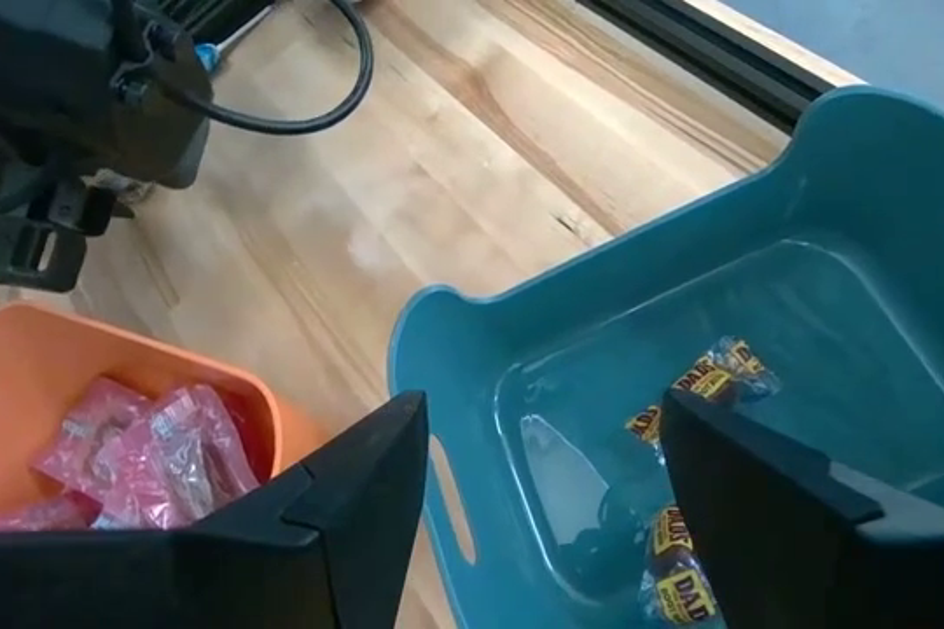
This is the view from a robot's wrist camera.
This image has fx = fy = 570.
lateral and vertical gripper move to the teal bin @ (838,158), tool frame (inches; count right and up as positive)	4.5, 1.4
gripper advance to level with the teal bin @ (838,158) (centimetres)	12.1
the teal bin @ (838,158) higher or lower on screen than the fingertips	higher
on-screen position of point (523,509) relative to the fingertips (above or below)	below
